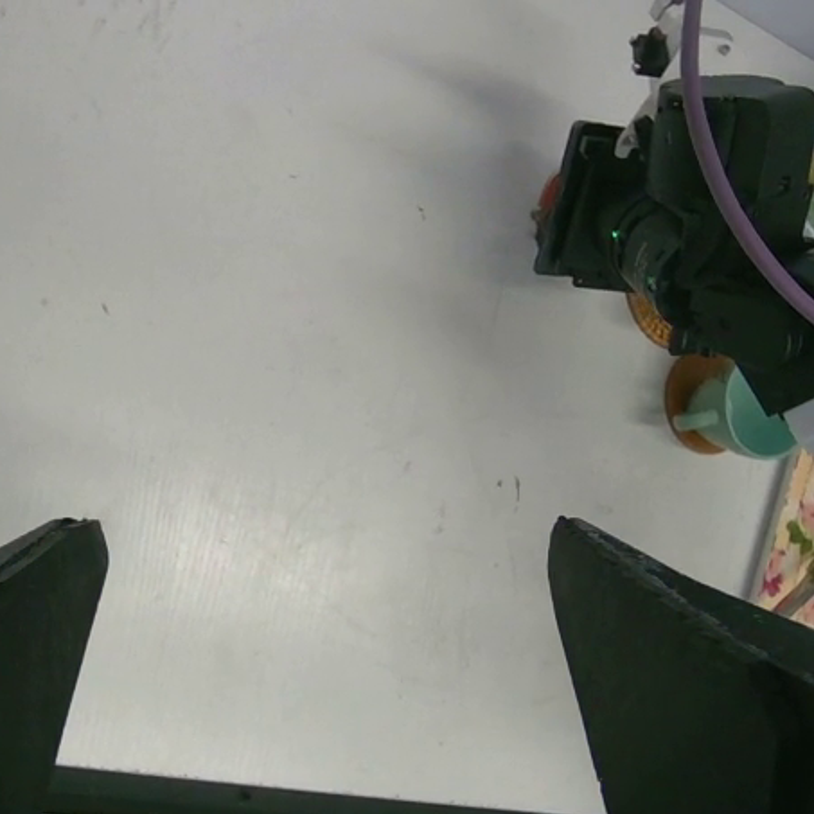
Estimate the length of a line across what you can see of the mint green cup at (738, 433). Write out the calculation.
Actual size ≈ 7.0 cm
Edge pixels: (697, 388), (761, 459)
Apparent size = √((761 − 697)² + (459 − 388)²) = 96 px
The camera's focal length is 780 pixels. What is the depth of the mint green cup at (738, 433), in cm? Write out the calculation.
Distance from the camera = focal length × actual size ÷ apparent size = 780 × 7.0 ÷ 96 = 56.9 cm
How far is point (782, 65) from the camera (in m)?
0.698
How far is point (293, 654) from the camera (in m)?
0.518
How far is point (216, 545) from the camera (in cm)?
50.1
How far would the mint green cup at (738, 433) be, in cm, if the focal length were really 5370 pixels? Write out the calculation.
Distance from the camera = focal length × actual size ÷ apparent size = 5370 × 7.0 ÷ 96 = 391.6 cm
